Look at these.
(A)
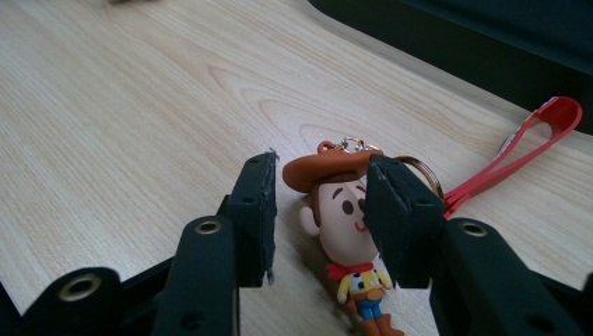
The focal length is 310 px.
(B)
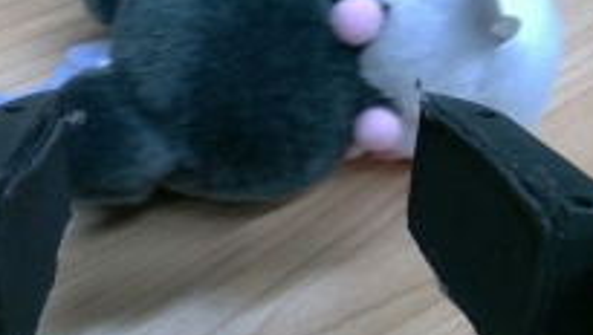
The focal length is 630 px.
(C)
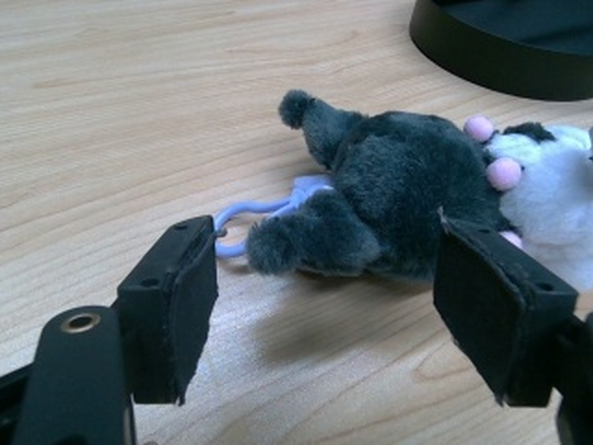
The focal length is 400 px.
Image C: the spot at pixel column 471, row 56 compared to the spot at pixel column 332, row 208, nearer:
the spot at pixel column 332, row 208
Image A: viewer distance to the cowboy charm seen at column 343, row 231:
0.094 meters
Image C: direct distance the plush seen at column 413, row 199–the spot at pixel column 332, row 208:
0.026 meters
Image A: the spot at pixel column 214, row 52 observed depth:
0.199 meters
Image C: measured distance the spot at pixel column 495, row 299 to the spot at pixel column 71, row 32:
0.303 meters
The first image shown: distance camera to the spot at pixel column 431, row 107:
0.170 meters
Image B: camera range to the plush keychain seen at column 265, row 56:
0.124 meters
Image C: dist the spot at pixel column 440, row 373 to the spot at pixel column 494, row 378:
0.062 meters
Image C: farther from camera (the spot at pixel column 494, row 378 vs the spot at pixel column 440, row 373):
the spot at pixel column 440, row 373
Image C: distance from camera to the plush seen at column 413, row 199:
0.126 meters
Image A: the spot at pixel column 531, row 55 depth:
0.150 meters
